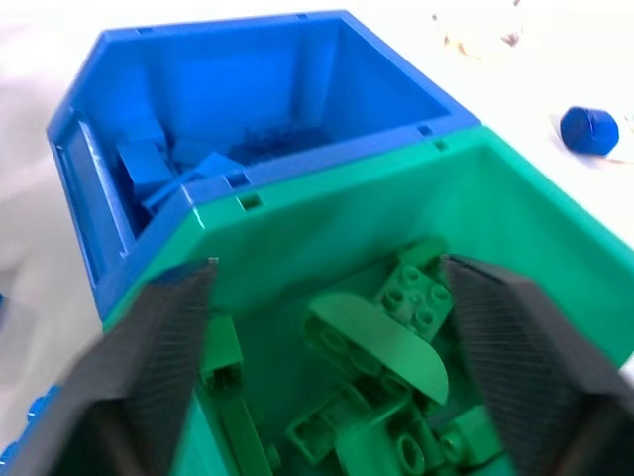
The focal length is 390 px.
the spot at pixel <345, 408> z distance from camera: 0.15 metres
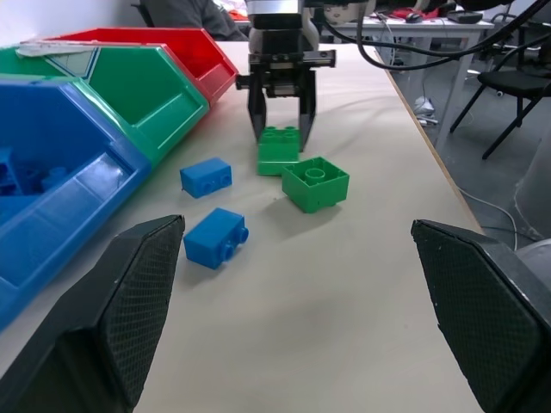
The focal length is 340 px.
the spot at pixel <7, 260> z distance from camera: 0.13 metres
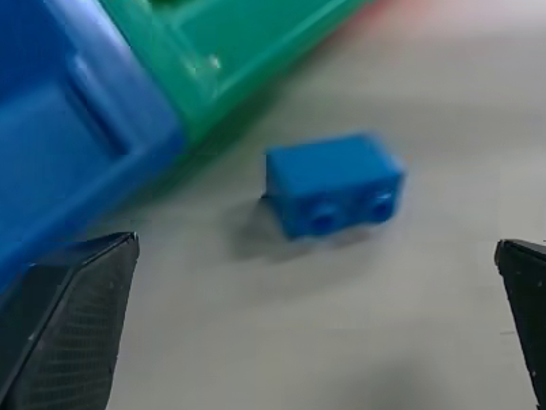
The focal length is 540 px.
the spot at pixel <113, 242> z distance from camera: 0.09 metres
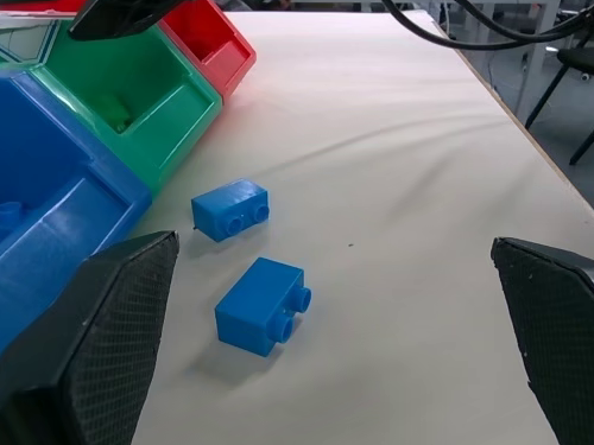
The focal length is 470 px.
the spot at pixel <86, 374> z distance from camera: 0.06 metres
